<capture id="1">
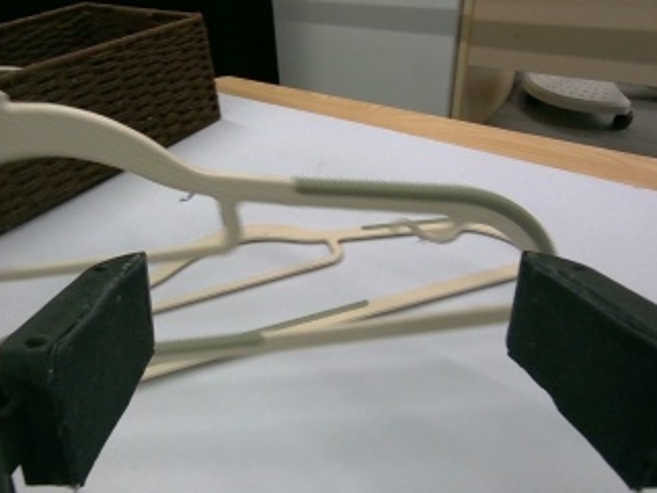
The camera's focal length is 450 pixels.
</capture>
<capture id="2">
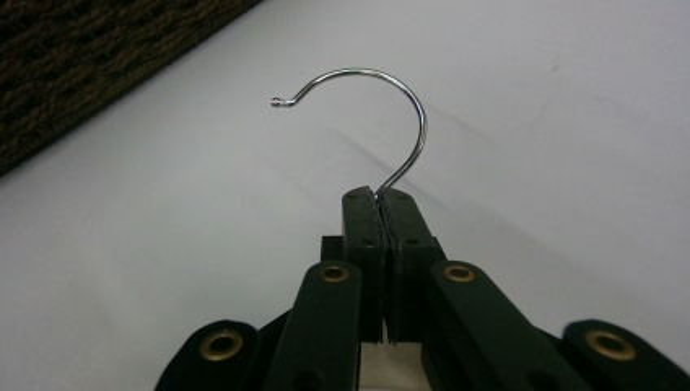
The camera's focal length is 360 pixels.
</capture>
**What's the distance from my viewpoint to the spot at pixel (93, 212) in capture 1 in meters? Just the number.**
0.400

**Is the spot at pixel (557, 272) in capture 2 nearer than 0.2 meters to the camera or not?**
Yes

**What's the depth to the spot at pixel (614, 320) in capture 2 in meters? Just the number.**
0.117

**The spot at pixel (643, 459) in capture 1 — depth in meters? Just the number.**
0.072

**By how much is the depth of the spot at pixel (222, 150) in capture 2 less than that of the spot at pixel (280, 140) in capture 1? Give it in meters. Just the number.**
0.308

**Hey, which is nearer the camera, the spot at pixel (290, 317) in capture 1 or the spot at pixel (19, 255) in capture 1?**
spot at pixel (290, 317) in capture 1

